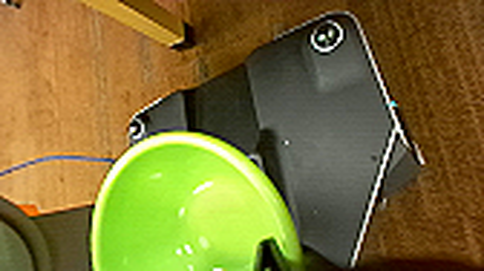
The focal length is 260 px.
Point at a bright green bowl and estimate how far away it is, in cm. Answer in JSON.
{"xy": [191, 206], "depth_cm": 16.5}
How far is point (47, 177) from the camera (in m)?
1.520
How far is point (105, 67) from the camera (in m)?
1.266
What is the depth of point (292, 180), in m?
0.450
